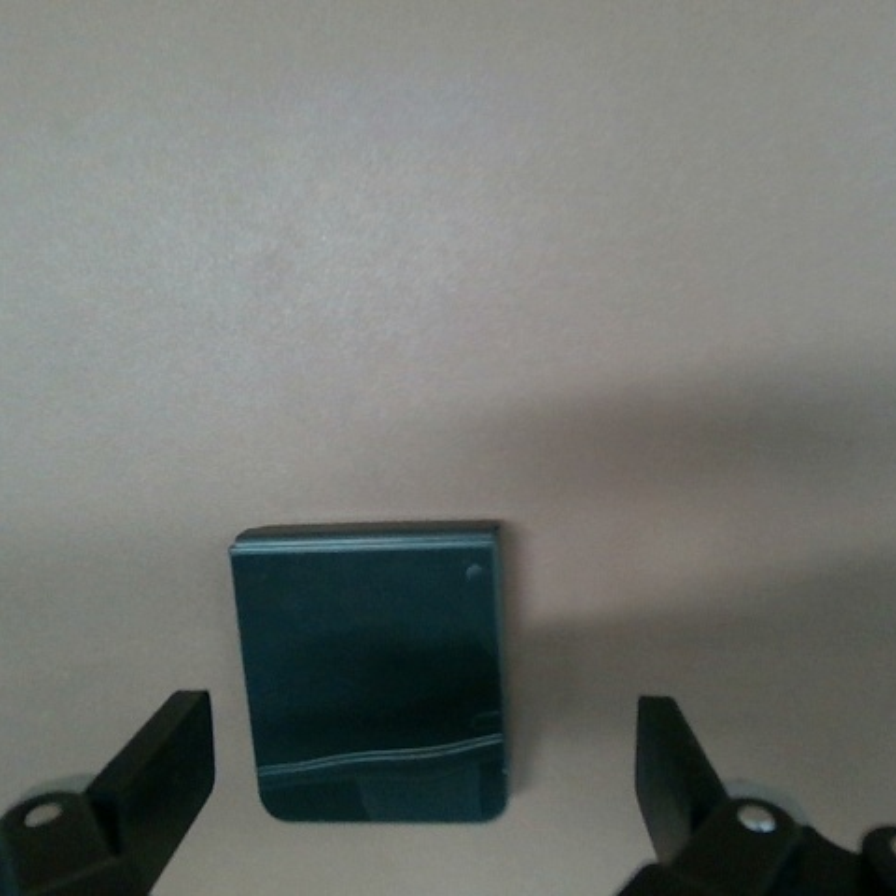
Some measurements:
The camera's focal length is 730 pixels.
In reality, the black phone at x=370, y=663 is 3 inches wide.
From where the picture was taken, the black phone at x=370, y=663 is about 8 inches away.
